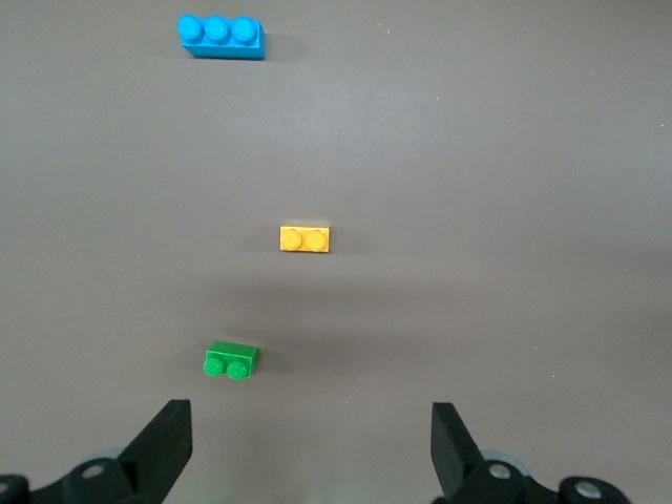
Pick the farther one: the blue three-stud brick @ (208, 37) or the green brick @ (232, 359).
I think the green brick.

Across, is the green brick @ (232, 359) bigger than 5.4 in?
no

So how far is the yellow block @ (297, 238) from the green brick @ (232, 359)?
About 7.2 in, straight-line.

